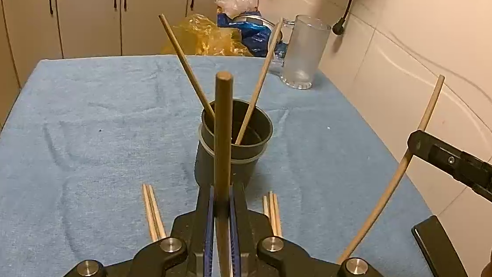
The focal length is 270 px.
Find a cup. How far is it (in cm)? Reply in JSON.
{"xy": [310, 34], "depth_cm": 50.6}
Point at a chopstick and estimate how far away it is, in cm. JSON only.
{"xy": [407, 156], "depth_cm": 16.7}
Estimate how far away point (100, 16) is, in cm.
127.0
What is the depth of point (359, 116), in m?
0.542
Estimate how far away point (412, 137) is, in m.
0.164
